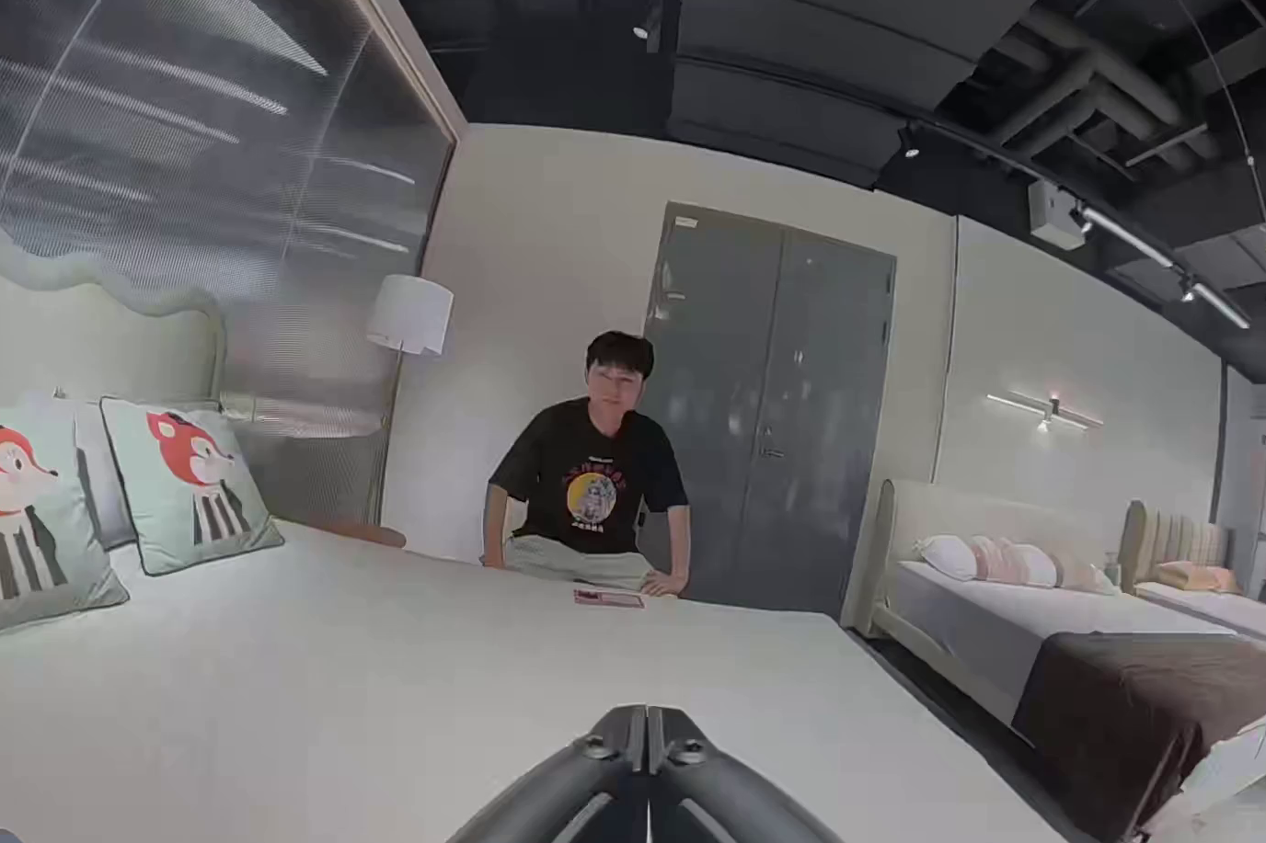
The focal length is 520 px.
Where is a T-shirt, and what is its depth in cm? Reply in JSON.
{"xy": [579, 479], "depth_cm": 165.0}
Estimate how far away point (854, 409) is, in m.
2.93
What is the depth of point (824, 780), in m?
0.58
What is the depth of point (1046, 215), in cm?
271.2
